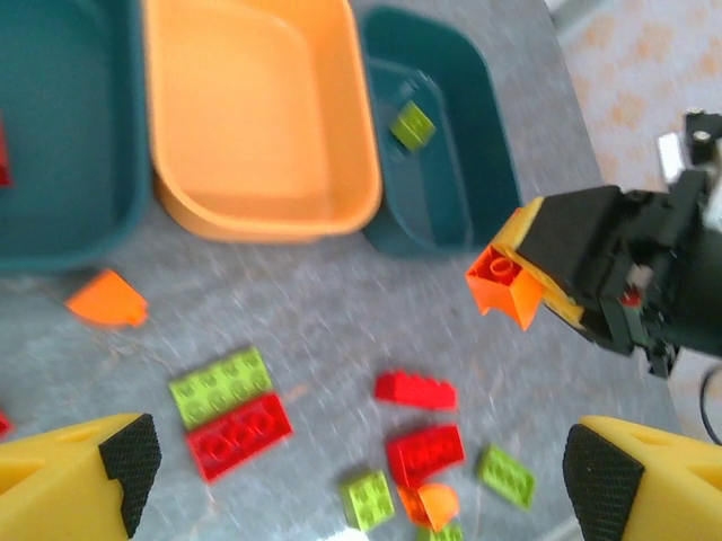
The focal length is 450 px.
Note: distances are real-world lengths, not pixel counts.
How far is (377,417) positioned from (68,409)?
0.726ft

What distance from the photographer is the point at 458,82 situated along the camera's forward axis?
0.488 metres

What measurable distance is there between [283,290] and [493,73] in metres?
0.433

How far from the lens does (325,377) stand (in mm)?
355

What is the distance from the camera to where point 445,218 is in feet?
1.523

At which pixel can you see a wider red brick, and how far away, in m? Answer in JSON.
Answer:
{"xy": [426, 453], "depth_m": 0.364}

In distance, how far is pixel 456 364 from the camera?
16.78 inches

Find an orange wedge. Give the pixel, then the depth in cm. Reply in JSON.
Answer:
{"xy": [108, 301], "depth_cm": 26.3}

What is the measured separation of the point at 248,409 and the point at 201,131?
0.711 ft

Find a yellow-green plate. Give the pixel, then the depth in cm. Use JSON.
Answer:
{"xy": [220, 386], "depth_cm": 30.4}

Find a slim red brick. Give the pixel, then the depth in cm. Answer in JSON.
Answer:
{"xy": [415, 389], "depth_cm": 35.7}

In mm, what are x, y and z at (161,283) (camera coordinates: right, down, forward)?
(-136, 8, 310)

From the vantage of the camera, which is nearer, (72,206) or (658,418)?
(72,206)

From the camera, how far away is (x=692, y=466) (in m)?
0.069

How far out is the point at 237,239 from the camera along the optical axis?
327 millimetres

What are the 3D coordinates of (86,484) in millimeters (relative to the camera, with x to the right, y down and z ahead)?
(-43, 34, 70)

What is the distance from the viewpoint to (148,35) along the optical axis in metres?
0.281

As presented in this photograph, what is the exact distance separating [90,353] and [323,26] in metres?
0.330

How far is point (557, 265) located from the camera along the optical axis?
215 mm

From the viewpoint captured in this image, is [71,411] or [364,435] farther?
[364,435]

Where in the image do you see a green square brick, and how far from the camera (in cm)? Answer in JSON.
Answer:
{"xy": [367, 498], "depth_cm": 32.6}

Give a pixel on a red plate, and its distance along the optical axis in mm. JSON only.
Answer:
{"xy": [237, 434], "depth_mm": 293}

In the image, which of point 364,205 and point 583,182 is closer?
point 364,205
